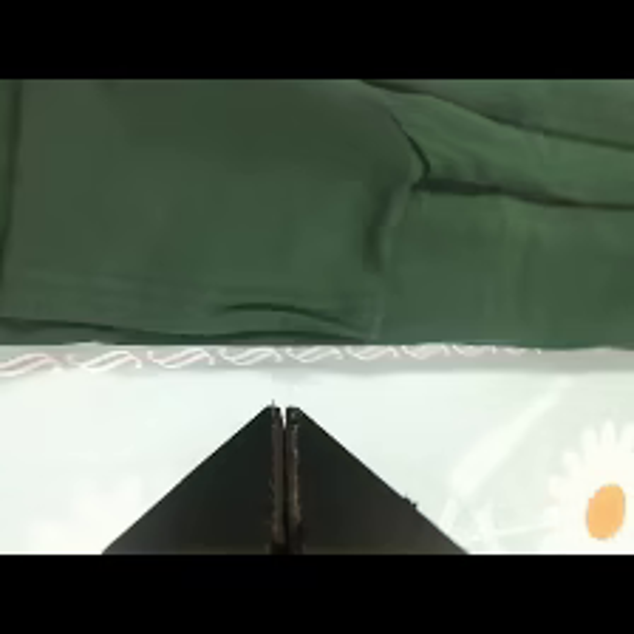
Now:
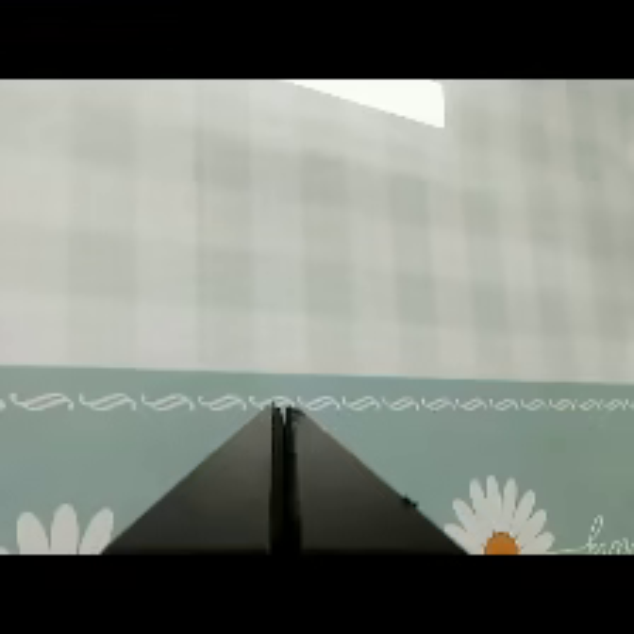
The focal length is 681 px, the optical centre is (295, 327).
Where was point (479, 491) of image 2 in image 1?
[589, 440]
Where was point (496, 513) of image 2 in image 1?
[604, 464]
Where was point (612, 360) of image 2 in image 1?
out of view
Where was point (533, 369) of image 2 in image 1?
out of view
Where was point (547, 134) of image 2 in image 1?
out of view
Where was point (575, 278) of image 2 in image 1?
out of view
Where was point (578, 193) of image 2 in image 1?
out of view
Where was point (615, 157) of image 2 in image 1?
out of view
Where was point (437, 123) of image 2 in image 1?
out of view
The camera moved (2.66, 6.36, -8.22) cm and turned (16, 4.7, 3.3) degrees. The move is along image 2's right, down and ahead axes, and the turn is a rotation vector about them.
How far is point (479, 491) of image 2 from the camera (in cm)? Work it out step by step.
In image 1: (589, 440)
Lens distortion: small
Corrected for the turn = (589, 440) rotated by (-16, -4.7, -3.3) degrees = (559, 626)
Parallax in y = 626 - 491 = 135 px
Pixels from centre = 626 - 327 = 299 px
Depth = (focal length * move down - pixels from centre * move ahead) / parallax = (681 * 6.36 - 299 * (-8.22)) / 135 = (4331.16 - (-2457.78)) / 135 = 6788.94 / 135 = 50.3 cm
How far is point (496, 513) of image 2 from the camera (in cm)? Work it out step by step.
In image 1: (604, 464)
Lens distortion: small
Corrected for the turn = (604, 464) rotated by (-16, -4.7, -3.3) degrees = (578, 652)
Parallax in y = 652 - 513 = 139 px
Pixels from centre = 652 - 327 = 325 px
Depth = (focal length * move down - pixels from centre * move ahead) / parallax = (681 * 6.36 - 325 * (-8.22)) / 139 = (4331.16 - (-2671.5)) / 139 = 7002.66 / 139 = 50.4 cm
